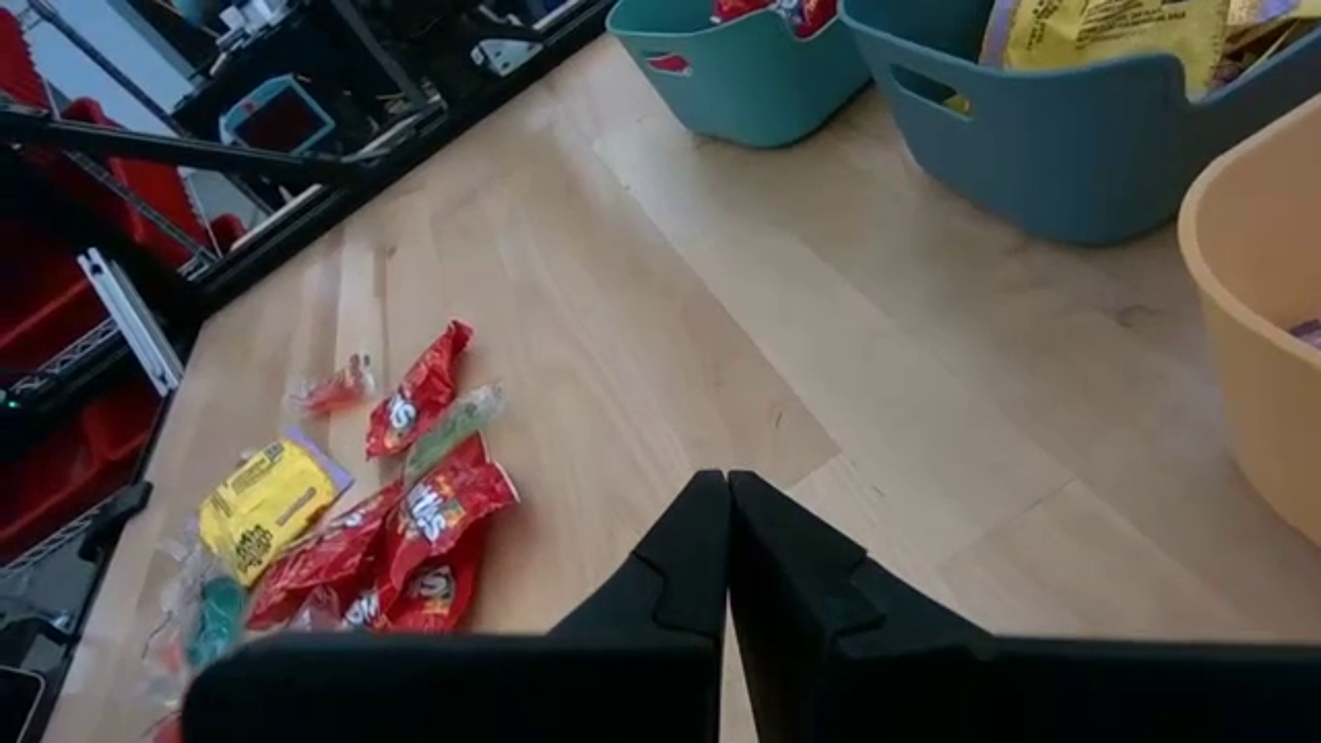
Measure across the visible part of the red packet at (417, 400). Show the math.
Actual size ≈ 8.4 cm
Edge pixels: (368, 457), (467, 343)
Size in pixels = √((467 − 368)² + (457 − 343)²) = 151 px
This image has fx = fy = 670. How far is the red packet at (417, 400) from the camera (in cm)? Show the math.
Distance = focal length × actual size ÷ size in pixels = 670 × 8.4 ÷ 151 = 37.3 cm
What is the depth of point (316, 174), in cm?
65.4
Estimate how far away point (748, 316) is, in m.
0.30
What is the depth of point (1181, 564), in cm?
16.3
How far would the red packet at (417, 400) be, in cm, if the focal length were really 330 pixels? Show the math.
Distance = focal length × actual size ÷ size in pixels = 330 × 8.4 ÷ 151 = 18.4 cm
